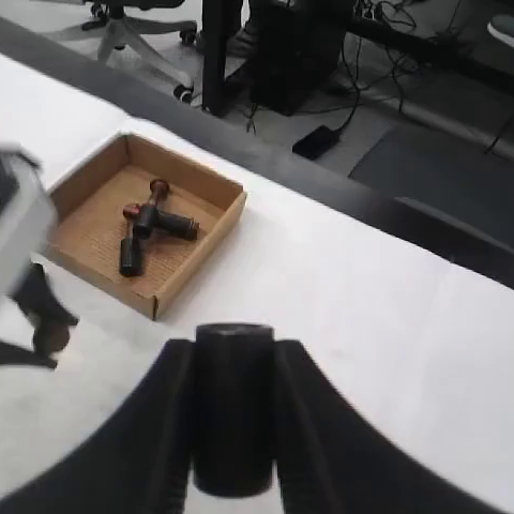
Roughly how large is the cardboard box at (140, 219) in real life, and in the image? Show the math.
True size ≈ 15.5 cm
Opposite edges: (68, 178), (206, 257)
Size in the image = √((206 - 68)² + (257 - 178)²) = 159 px
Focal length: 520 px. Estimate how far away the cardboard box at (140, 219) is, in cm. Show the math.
Distance from the camera = focal length · true size / size in the image = 520 · 15.5 / 159 = 50.7 cm
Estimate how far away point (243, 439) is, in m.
0.103
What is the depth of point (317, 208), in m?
0.562
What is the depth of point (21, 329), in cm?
43.7
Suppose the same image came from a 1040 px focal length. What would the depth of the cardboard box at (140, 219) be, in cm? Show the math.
Distance from the camera = focal length · true size / size in the image = 1040 · 15.5 / 159 = 101.4 cm
